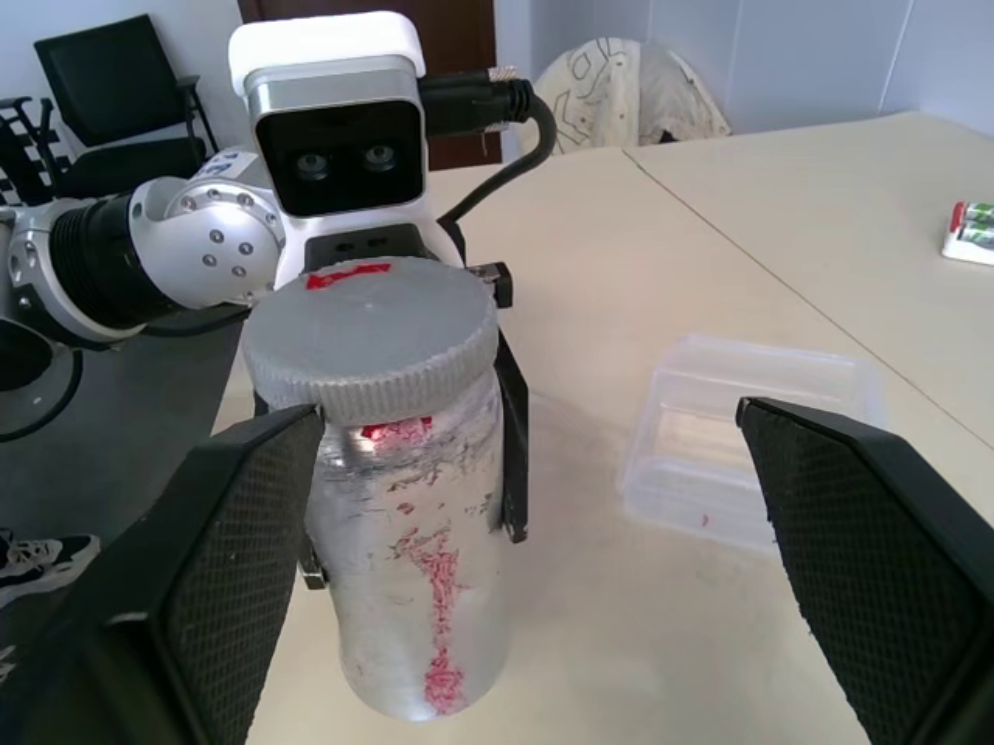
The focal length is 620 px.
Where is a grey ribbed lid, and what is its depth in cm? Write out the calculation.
Position in the image: (378, 340)
Opposite edges: (244, 350), (497, 332)
Size in the image = √((497 − 244)² + (350 − 332)²) = 254 px
Real size ≈ 4.7 cm
Depth = focal length × real size ÷ size in the image = 620 × 4.7 ÷ 254 = 11.5 cm
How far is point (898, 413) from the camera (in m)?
0.332
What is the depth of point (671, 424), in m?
0.329
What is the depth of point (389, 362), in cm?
10.8
